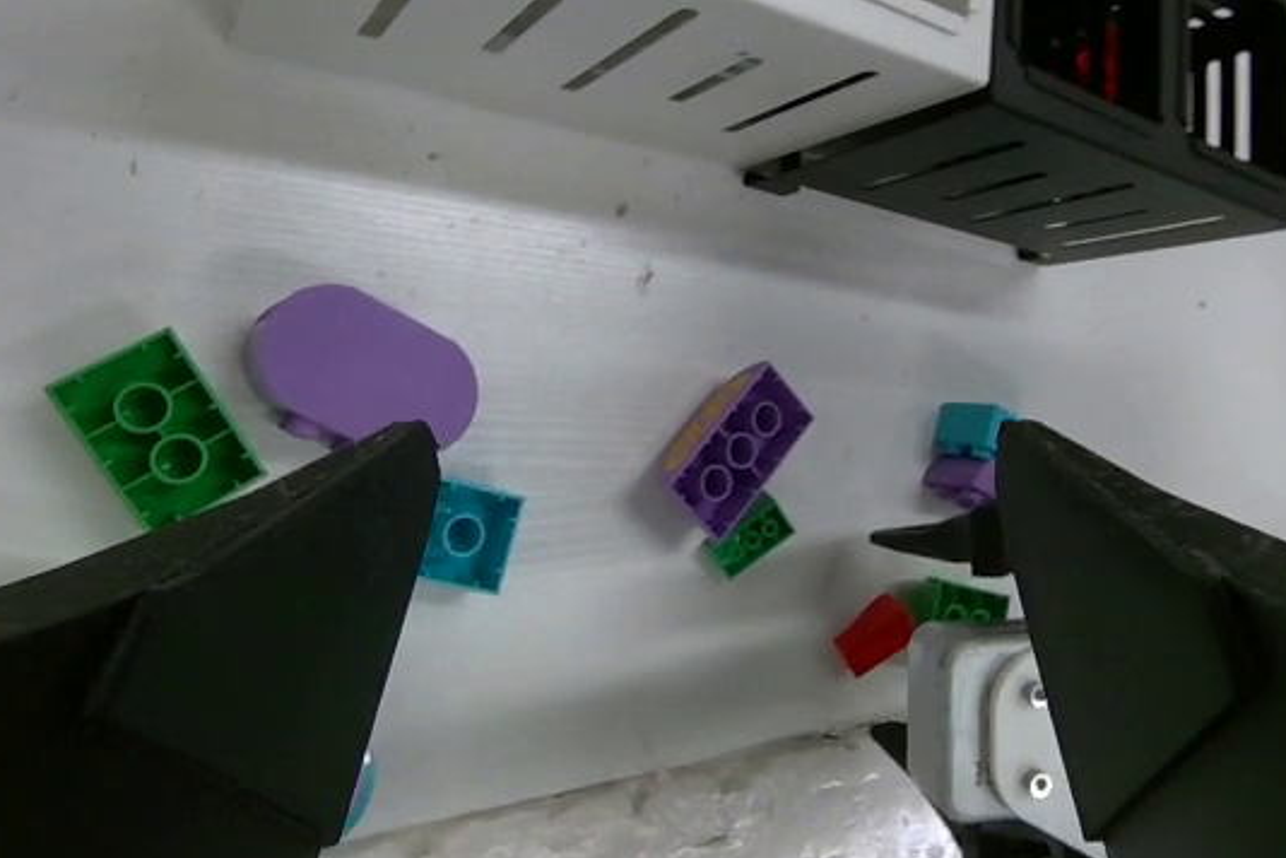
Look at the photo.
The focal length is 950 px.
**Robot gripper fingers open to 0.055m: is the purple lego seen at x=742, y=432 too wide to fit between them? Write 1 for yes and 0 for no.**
0

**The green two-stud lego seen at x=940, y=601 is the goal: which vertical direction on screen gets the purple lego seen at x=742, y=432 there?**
down

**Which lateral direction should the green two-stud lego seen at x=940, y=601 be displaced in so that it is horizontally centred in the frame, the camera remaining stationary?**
left

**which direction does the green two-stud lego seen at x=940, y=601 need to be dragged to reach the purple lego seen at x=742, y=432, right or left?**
left

